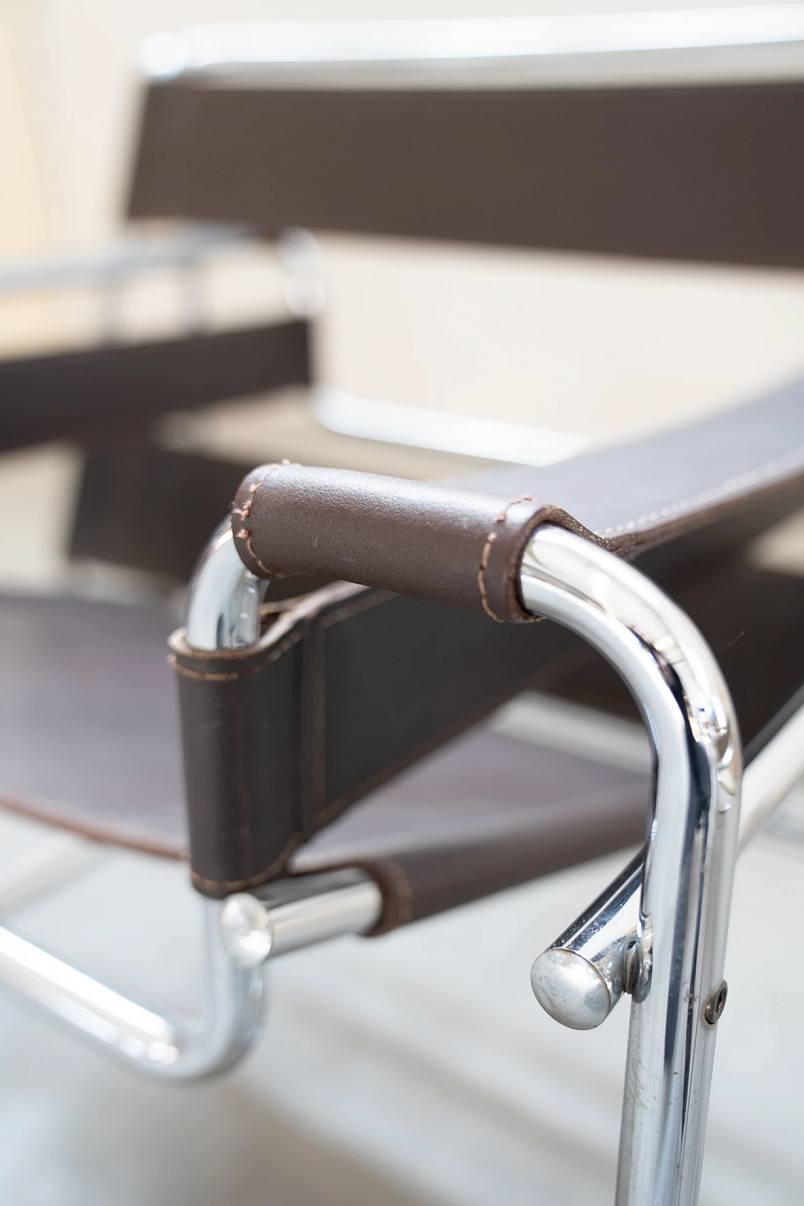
the round chrome bolt head at [570, 989] measured width: 0.025 meters
the leather armrest sleeve at [389, 534] overall length: 0.101 meters
Euclidean the leather armrest sleeve at [389, 534]–the round chrome bolt head at [570, 989]: 0.134 meters
